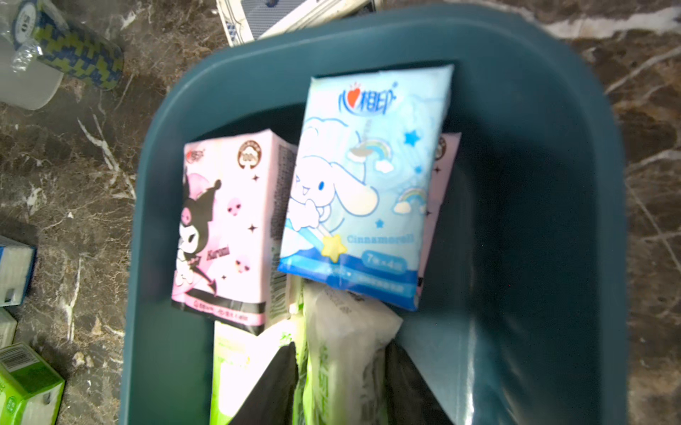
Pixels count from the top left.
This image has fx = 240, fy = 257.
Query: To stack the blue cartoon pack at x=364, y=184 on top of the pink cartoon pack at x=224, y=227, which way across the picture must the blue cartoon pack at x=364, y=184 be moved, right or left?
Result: left
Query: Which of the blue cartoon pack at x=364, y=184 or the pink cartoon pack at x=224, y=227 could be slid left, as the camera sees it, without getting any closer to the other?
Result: the pink cartoon pack
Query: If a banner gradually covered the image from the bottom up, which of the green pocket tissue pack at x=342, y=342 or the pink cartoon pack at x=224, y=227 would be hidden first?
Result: the green pocket tissue pack
